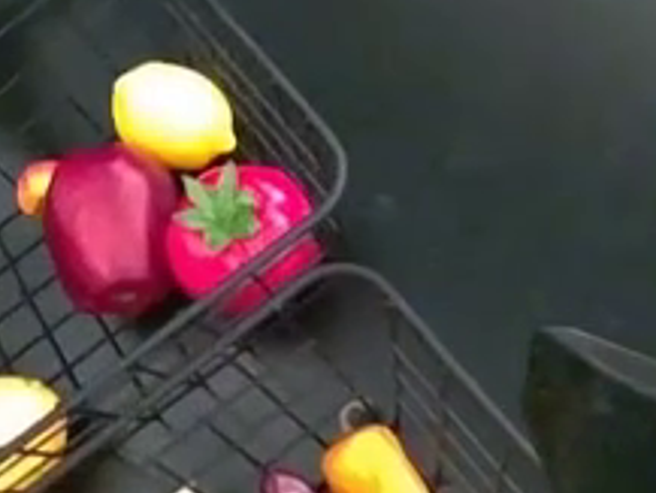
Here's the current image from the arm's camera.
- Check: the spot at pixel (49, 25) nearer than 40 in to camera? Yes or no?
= Yes
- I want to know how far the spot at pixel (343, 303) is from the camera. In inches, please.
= 19.0
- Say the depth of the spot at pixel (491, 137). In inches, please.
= 19.6
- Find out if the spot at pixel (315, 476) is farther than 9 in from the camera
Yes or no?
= Yes
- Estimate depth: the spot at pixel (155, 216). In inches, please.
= 18.0
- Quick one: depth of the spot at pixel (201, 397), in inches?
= 19.0
